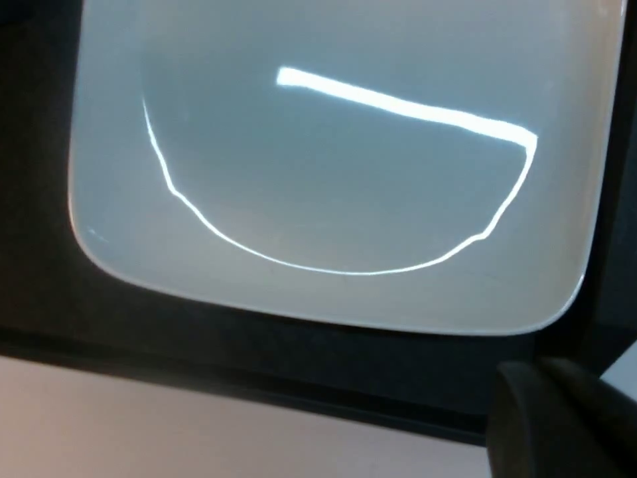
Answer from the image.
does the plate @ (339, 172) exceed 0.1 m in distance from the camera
Yes.

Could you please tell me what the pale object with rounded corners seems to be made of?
It seems to be made of a smooth, glossy material such as plastic or glazed ceramic.

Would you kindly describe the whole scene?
A pale grey, shiny object with rounded corners sits on a black surface, with bright curved and straight reflections of light across it. A light-coloured surface shows along the bottom, and a dark, blurry shape, probably part of the gripper, is at the lower right.

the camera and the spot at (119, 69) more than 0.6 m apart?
No.

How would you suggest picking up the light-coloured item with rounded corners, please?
Grip it gently by the rim.

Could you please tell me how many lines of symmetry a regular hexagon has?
A regular hexagon has six lines of symmetry.

